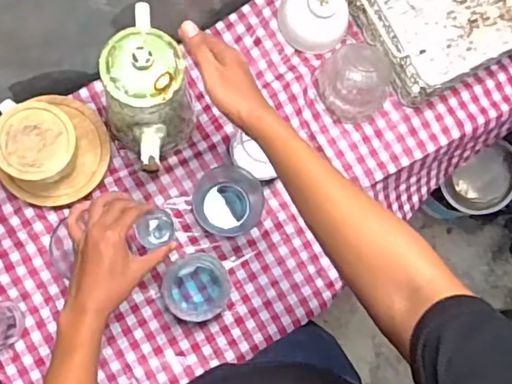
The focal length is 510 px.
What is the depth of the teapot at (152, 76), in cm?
67.5
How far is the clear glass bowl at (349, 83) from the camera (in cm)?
77.1
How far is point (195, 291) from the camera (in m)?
0.705
